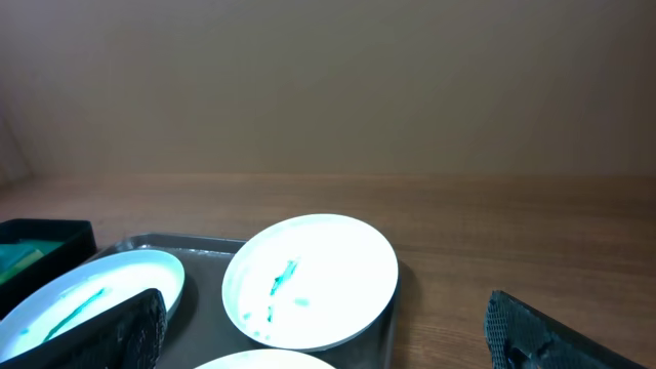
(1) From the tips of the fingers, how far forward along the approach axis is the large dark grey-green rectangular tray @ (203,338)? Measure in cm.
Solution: I'd say 15.6 centimetres.
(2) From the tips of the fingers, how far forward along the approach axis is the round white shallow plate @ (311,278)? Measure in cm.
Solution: I'd say 21.7 centimetres.
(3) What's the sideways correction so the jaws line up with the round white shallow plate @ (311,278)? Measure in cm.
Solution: From here, 1.7 centimetres left.
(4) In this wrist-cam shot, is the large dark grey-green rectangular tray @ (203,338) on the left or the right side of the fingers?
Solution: Left, judging by the image.
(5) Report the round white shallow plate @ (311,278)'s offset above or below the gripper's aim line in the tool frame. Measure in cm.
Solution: You'd move 17.6 centimetres down.
